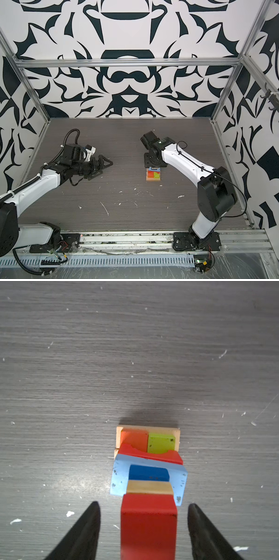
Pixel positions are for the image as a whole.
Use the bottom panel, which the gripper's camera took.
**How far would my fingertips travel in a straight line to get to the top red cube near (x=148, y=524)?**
1.1 cm

